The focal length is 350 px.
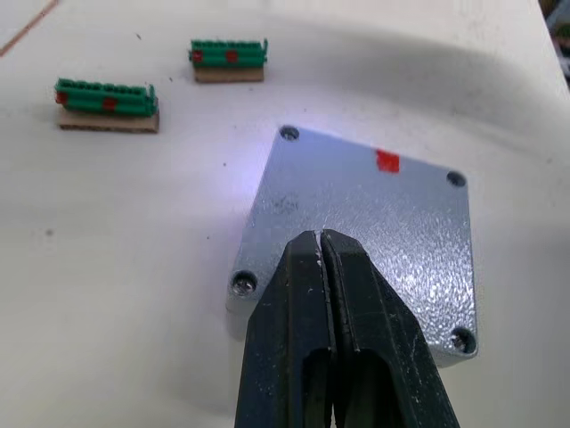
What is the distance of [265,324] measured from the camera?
0.064m

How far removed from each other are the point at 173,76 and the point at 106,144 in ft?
0.211

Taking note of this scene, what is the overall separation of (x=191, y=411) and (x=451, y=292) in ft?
0.340

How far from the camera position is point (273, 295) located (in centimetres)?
7.1

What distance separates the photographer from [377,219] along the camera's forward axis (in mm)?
119

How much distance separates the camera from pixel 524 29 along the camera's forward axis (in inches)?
12.86

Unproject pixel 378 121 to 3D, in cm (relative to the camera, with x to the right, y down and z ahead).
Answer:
(6.0, -5.9, 22.8)

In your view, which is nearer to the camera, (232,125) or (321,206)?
(321,206)

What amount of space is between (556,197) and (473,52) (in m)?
0.144

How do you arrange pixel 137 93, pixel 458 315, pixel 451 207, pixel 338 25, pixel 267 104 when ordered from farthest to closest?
pixel 338 25
pixel 267 104
pixel 137 93
pixel 451 207
pixel 458 315

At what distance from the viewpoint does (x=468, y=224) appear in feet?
0.416

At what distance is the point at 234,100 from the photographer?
8.52 inches

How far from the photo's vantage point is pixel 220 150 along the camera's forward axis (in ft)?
0.639

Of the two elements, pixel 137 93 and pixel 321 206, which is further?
pixel 137 93

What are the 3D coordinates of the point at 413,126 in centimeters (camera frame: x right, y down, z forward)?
(8.4, -5.7, 23.1)

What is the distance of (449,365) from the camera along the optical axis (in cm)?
11.2

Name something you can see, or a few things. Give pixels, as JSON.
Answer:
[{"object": "lid", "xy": [366, 236]}]

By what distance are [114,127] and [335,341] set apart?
17.2 centimetres
